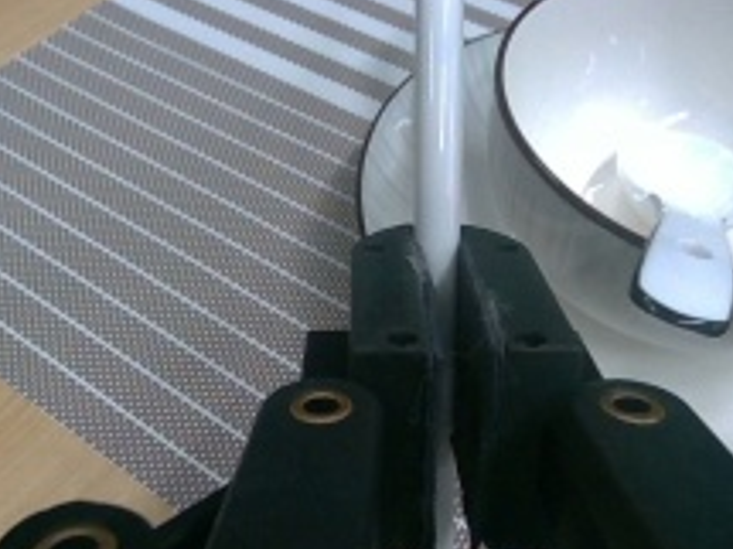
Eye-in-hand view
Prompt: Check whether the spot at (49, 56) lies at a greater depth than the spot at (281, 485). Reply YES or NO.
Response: YES.

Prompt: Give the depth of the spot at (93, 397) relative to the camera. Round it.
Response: 21 cm.

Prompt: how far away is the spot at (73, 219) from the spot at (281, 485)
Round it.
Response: 21 cm.

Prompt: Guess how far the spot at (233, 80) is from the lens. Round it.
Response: 29 cm.

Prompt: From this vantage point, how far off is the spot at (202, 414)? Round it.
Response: 20 cm.

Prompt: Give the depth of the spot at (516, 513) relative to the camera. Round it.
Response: 8 cm.

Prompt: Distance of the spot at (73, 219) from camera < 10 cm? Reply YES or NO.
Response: NO.

